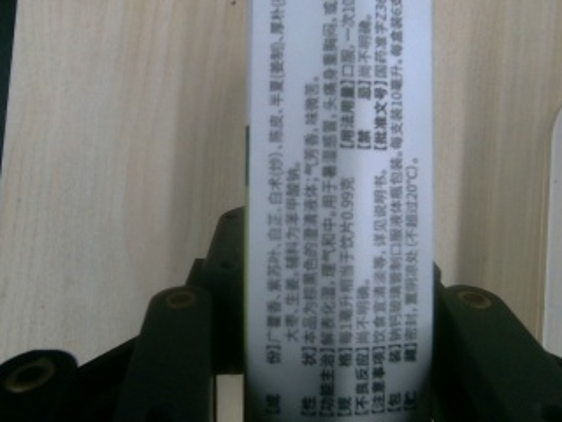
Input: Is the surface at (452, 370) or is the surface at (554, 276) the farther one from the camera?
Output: the surface at (554, 276)
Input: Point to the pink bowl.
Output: I don't see any pink bowl in this image.
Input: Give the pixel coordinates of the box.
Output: (336, 176)
